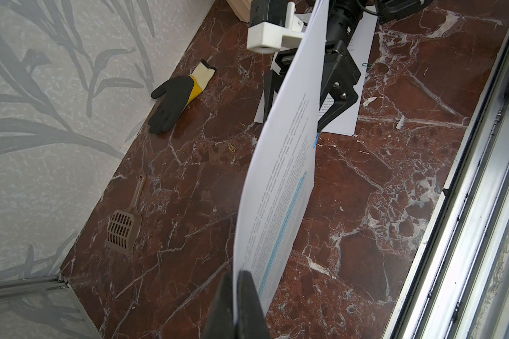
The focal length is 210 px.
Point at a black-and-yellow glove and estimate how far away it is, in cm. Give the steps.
Position in the image: (181, 88)
Edges: (149, 125), (204, 60)
Size in pixels = √((204 − 149)² + (125 − 60)²) = 85 px
Real size ≈ 23.9 cm
Distance from the camera = focal length × real size / size in pixels = 210 × 23.9 / 85 = 59.0 cm
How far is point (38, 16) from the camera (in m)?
0.420
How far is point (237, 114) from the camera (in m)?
0.529
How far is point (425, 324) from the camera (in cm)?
29.6
